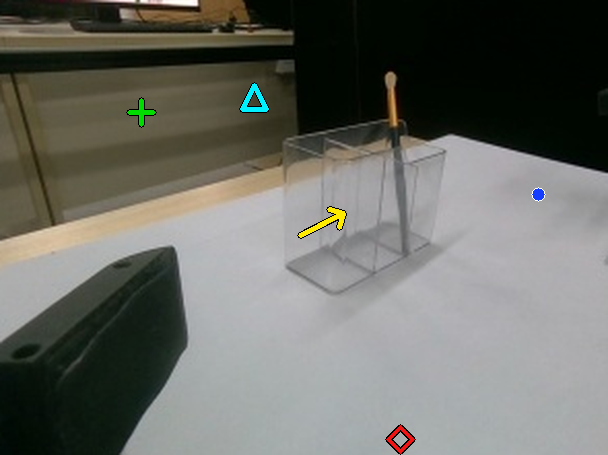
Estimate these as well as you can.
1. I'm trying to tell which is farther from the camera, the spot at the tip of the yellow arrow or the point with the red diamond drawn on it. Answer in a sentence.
The more distant is the spot at the tip of the yellow arrow.
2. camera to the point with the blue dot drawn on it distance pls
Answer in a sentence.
The camera is 49.9 centimeters from the point with the blue dot drawn on it.
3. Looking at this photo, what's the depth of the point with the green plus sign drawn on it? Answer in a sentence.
The depth is 154.2 centimeters.
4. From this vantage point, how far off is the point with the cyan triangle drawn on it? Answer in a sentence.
I'd estimate 183.7 centimeters.
